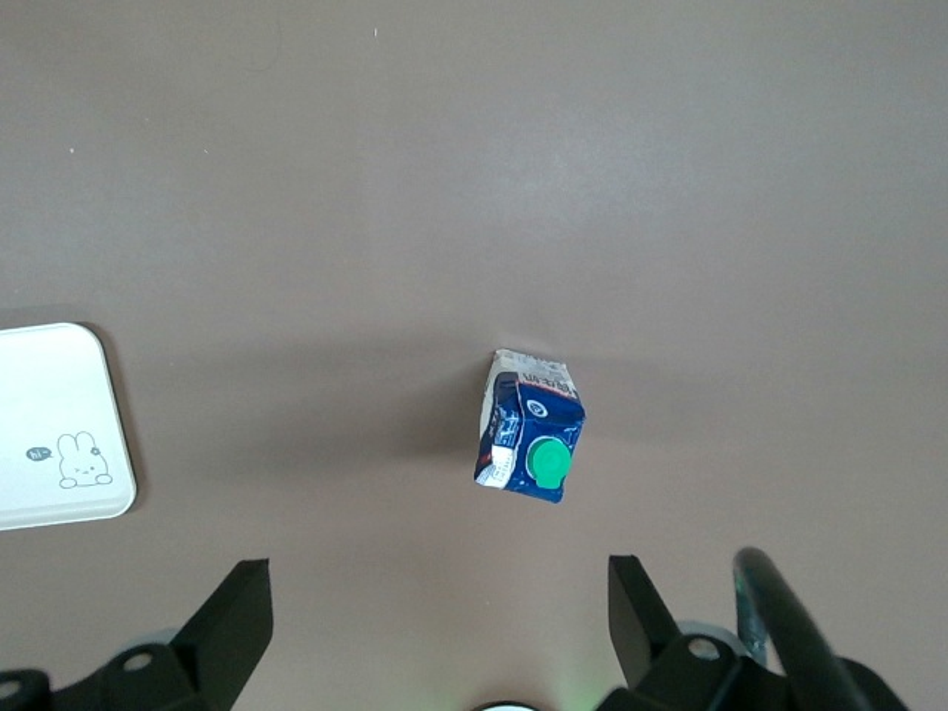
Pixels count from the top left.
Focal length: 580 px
The green cap sits on which side of the fingers, left or right?
right

Along the approach direction, how far must the gripper still advance to reach the green cap in mm?
about 246mm

